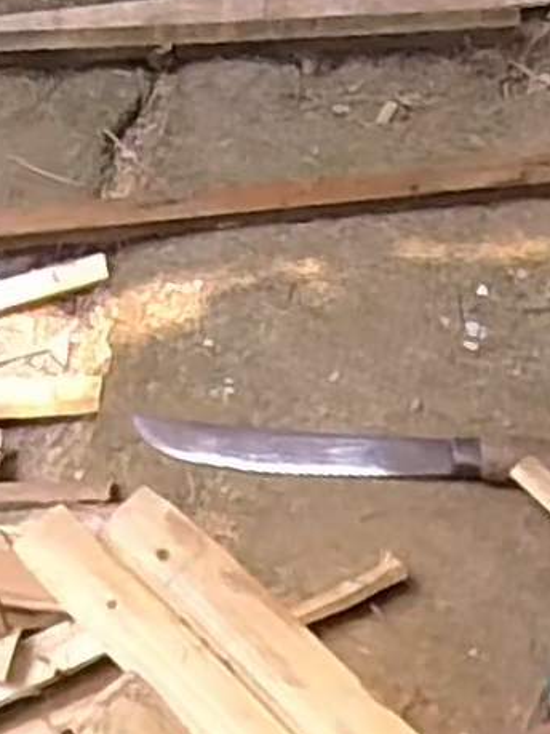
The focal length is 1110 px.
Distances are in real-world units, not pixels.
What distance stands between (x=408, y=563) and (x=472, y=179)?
331 mm

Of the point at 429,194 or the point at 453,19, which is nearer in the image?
the point at 429,194

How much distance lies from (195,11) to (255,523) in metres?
0.51

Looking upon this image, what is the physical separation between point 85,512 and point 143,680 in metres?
0.35

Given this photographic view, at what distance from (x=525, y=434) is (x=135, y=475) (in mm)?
282

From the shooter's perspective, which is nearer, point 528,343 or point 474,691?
point 474,691

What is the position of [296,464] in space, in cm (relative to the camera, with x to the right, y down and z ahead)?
(1.5, 6.8, 80.8)

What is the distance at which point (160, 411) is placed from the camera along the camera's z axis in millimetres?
842

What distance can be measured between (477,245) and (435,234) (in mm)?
35

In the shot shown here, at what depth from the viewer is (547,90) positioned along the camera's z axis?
1021mm

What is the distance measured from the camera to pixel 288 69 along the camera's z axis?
1.04 metres

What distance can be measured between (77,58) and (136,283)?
0.26 meters

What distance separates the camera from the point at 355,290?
893 mm

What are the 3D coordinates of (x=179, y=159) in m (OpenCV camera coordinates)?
(-0.085, -0.186, 0.986)

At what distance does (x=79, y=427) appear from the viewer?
33.82 inches

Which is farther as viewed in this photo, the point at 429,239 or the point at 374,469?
the point at 429,239

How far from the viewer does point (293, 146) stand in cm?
97.4

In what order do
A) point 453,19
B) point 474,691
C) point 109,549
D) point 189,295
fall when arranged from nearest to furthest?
point 109,549 < point 474,691 < point 189,295 < point 453,19

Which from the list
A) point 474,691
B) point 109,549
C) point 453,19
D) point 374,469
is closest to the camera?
point 109,549

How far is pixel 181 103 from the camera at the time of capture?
101.9 centimetres

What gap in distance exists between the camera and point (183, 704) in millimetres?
442

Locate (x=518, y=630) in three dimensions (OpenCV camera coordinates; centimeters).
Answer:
(15.5, 16.5, 74.3)

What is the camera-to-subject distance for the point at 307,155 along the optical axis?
0.97 m
